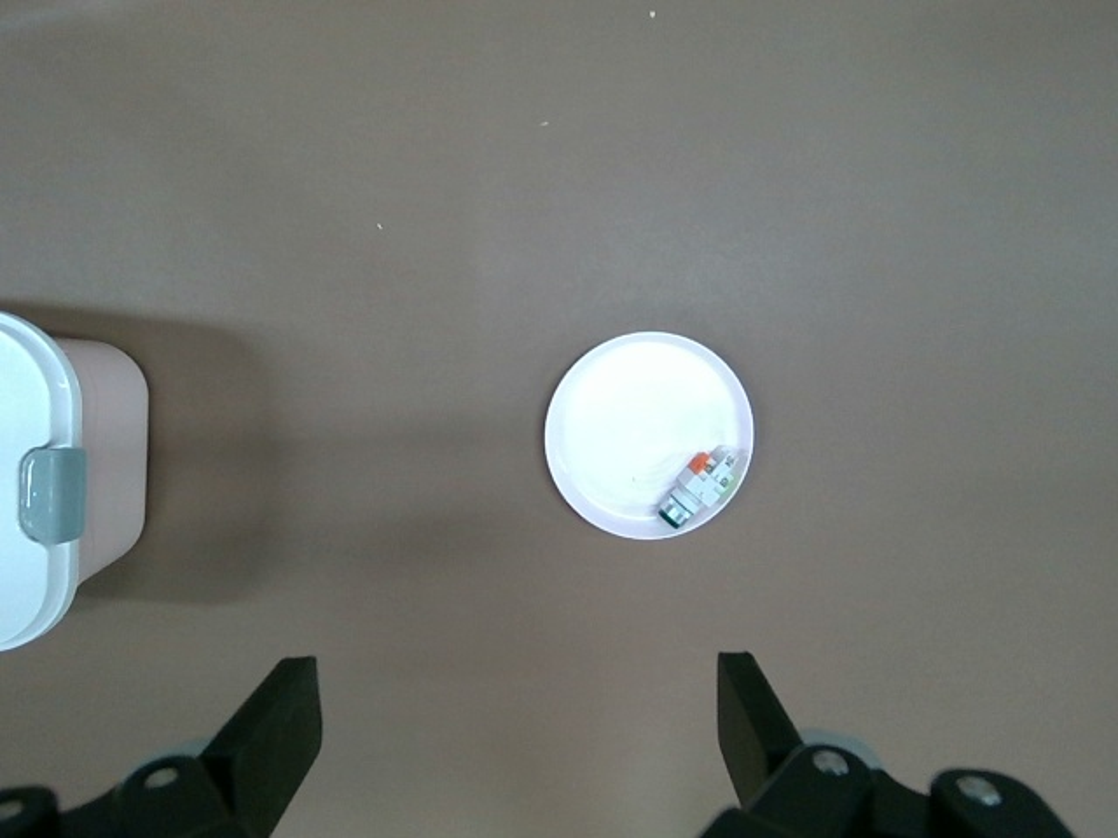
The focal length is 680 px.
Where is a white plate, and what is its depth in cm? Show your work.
Location: (650, 400)
Edge pixels: (545, 435), (752, 435)
Size in pixels = 752 - 545 = 207 px
Real size ~ 18.3 cm
Depth = focal length * real size / size in pixels = 680 * 18.3 / 207 = 60.1 cm
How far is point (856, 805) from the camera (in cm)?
9.5
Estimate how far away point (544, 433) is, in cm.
61.2
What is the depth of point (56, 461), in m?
0.452
